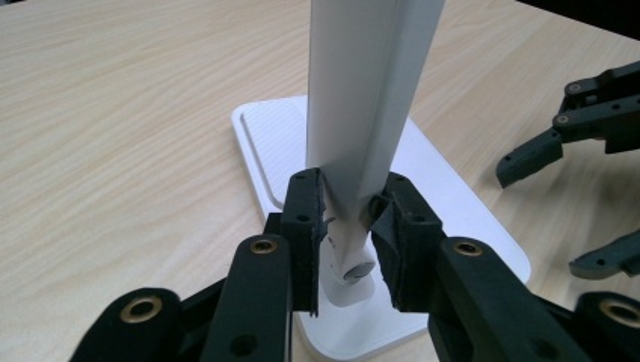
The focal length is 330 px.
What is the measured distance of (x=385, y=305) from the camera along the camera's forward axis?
152 mm

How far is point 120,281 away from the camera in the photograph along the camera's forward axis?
16.0cm

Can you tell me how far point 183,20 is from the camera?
33.8 centimetres

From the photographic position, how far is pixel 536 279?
0.17 metres

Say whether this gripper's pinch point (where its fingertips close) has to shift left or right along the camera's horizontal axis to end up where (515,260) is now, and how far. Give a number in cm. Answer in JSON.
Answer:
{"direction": "right", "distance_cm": 9.2}

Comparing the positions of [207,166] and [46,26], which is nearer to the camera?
[207,166]

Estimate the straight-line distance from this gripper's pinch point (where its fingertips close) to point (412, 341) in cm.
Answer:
8.3

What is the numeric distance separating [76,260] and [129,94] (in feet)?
0.47

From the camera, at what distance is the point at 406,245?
0.08 m

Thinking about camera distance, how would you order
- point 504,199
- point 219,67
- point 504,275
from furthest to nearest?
point 219,67 > point 504,199 > point 504,275

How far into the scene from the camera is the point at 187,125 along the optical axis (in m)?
0.23

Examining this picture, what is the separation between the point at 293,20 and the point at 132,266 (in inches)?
11.57

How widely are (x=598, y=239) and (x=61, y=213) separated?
311 mm

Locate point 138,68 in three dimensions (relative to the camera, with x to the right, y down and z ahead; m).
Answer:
(-0.154, -0.096, 0.276)

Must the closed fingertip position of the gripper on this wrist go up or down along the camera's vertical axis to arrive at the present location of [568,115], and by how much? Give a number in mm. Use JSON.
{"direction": "up", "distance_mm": 46}

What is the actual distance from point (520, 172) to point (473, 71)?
145 millimetres

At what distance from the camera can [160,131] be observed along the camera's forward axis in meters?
0.23

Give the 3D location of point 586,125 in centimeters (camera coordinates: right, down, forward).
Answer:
(14.8, -3.1, 18.1)

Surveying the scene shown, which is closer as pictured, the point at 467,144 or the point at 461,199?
the point at 461,199

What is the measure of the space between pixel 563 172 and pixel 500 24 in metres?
0.23

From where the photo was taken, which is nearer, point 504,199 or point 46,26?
point 504,199

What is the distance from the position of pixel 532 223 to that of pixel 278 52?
0.816ft

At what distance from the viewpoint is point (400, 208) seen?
83 mm

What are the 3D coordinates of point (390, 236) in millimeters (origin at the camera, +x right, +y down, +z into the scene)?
(18, 14, 85)

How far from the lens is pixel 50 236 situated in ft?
0.57

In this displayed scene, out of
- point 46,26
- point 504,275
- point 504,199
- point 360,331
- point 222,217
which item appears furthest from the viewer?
point 46,26

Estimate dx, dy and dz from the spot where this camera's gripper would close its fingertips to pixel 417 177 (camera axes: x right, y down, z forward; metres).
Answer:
(0.049, -0.010, 0.084)
